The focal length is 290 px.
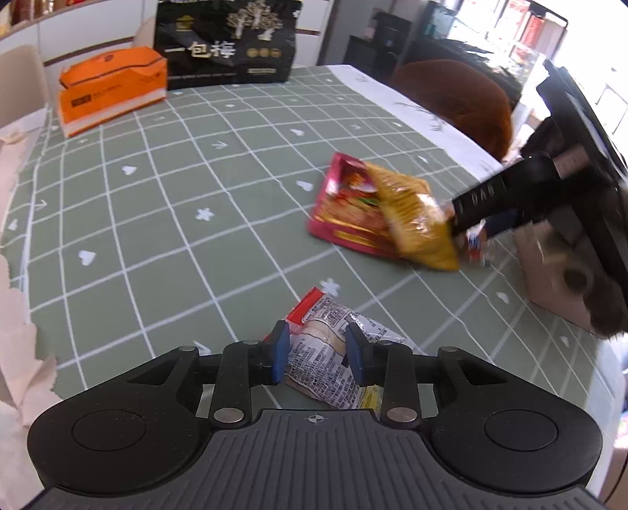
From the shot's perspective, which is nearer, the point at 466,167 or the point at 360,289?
the point at 360,289

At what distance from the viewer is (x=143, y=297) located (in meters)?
0.166

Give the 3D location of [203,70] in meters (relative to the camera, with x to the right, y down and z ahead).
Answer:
(-0.173, -0.293, 0.365)

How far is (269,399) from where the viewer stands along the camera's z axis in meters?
0.149

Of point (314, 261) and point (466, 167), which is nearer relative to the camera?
point (314, 261)

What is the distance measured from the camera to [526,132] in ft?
5.733

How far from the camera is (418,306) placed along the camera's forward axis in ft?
0.702

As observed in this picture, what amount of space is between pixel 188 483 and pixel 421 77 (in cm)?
119.9

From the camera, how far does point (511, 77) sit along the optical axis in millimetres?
1394

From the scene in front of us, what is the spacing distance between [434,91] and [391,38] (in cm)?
144.6

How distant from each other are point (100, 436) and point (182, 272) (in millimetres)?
150

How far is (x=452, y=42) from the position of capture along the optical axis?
5.207 ft

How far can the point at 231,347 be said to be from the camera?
0.095 m

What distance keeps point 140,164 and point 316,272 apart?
0.662ft

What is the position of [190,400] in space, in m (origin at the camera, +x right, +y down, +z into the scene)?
(-0.037, 0.042, 0.074)

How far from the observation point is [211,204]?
0.752 ft

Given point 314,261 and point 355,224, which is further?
point 355,224
